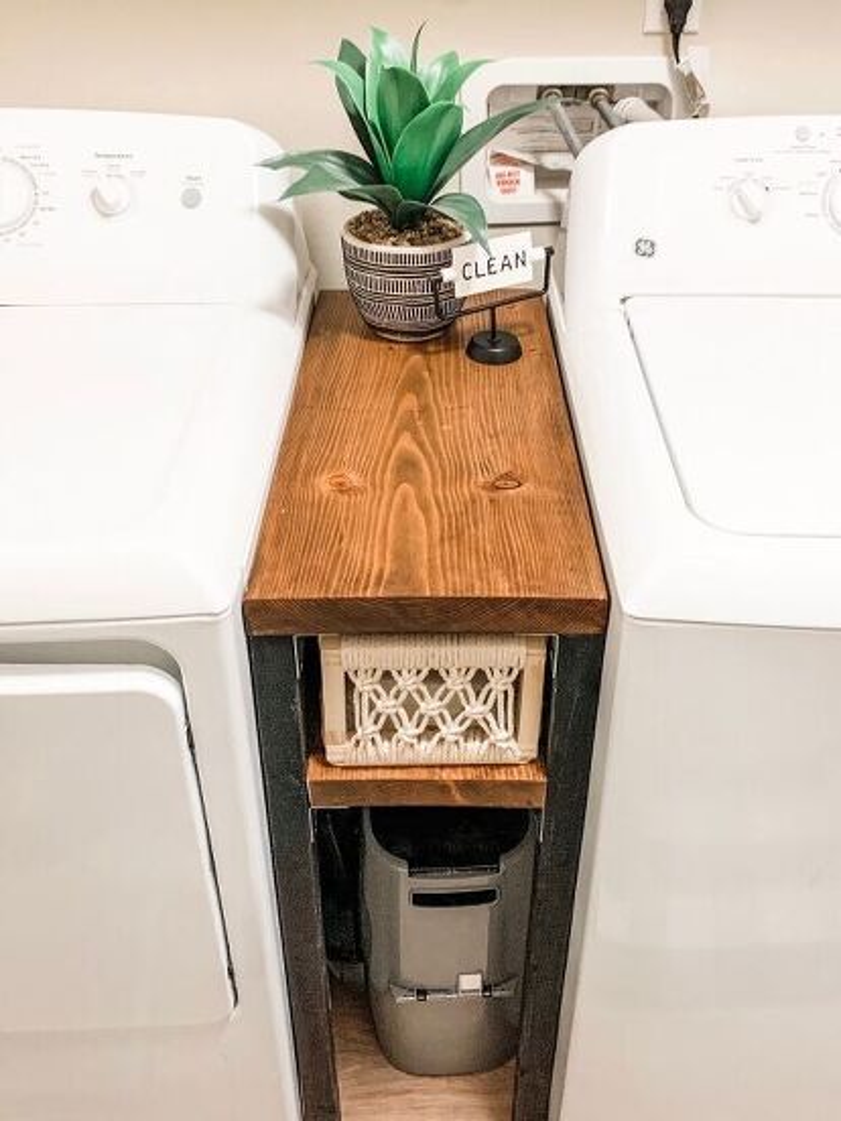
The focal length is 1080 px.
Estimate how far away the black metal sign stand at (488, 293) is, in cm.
114.6
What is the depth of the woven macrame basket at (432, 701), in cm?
91.5
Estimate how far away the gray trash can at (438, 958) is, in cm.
123.3
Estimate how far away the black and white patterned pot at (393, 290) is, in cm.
112.5
